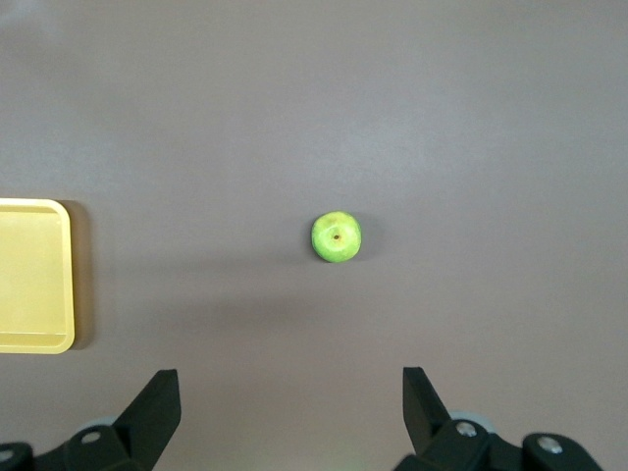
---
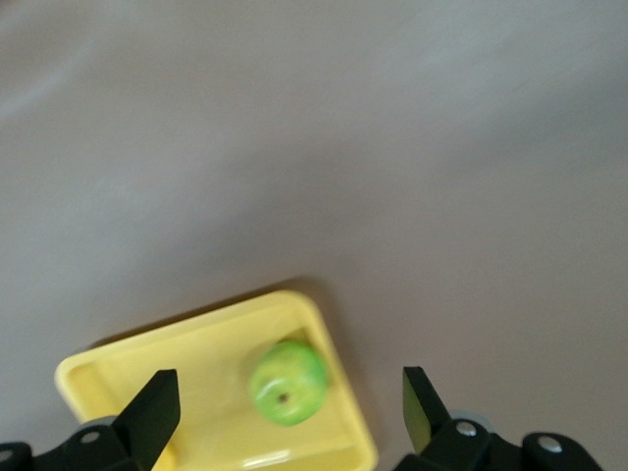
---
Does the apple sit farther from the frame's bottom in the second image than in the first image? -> No.
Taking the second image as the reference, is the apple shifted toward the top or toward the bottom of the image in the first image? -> Toward the top.
